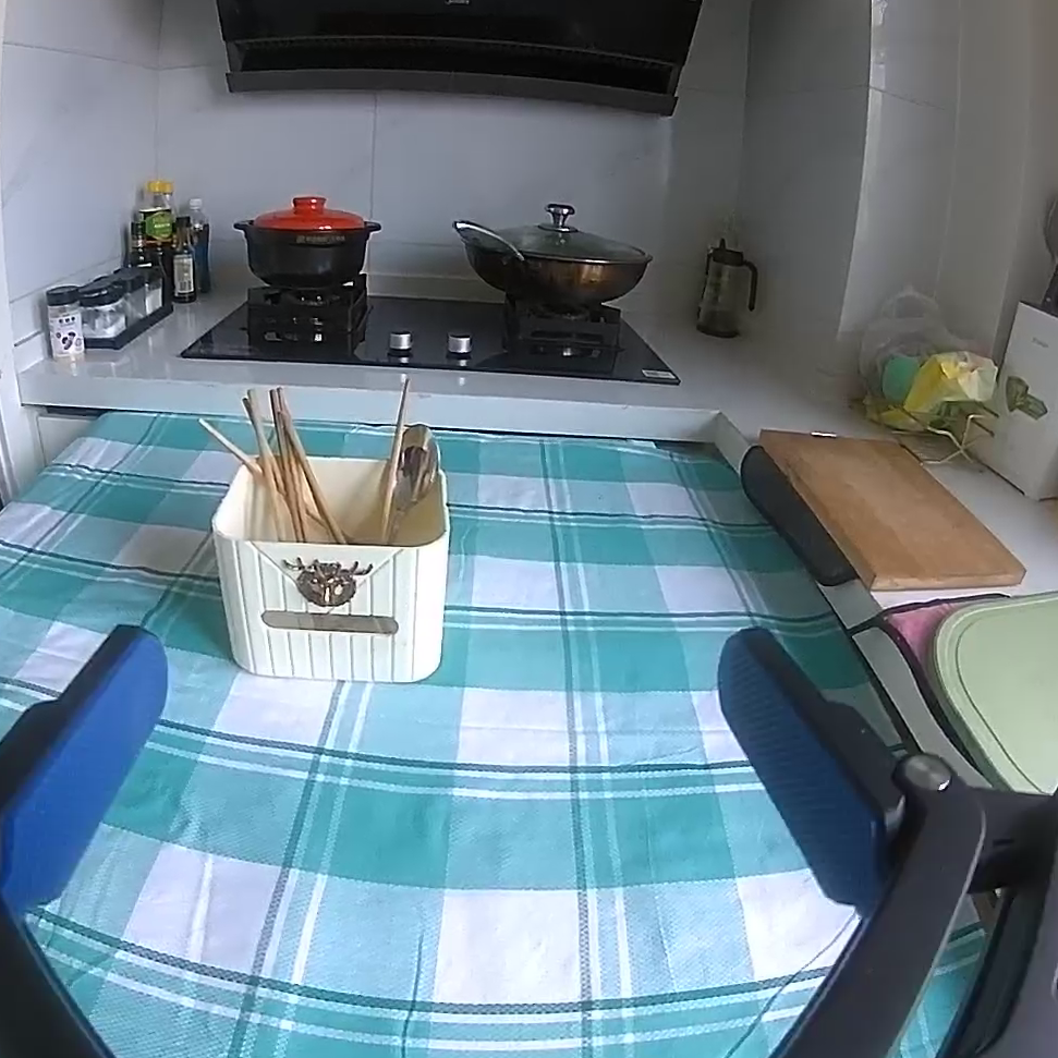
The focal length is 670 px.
Is the red-lidded pot at x=303, y=245's pixel x-coordinate less than half the image width?
yes
Should a person facing the camera turn left to look at the red-lidded pot at x=303, y=245?
no
